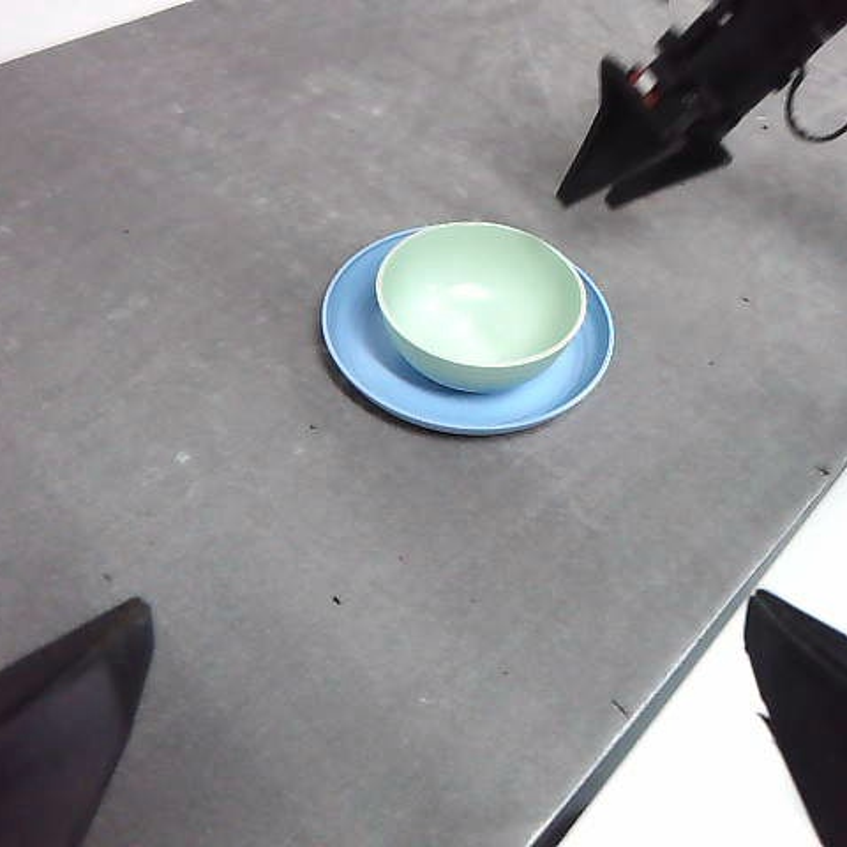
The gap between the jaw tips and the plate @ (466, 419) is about 38.9cm.
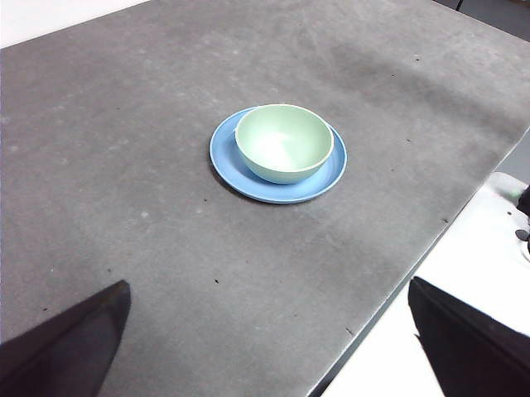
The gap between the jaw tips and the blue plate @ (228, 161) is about 43.5cm.
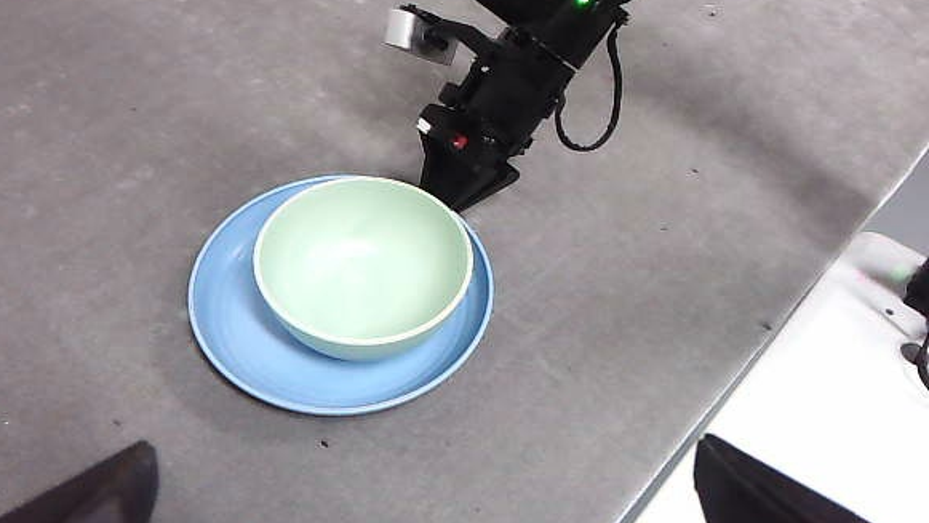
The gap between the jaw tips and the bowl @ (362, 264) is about 39.8cm.
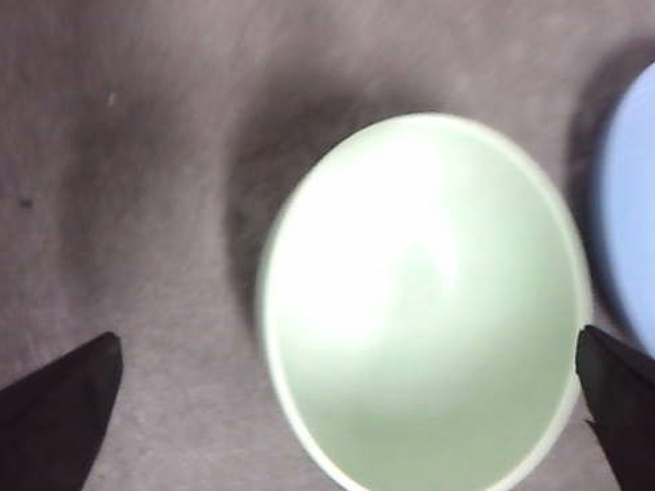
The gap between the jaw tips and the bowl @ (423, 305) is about 15.1cm.
